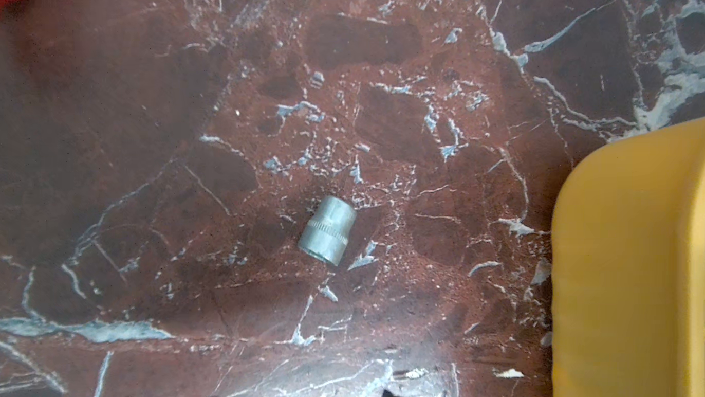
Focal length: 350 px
How far should the jaws open to grab the lone socket in meters? Just the number. 0.017
Please tell me how long the lone socket is. I need it in meters. Just the number. 0.024
Find the depth of the lone socket. I need it in meters. Just the number. 0.135
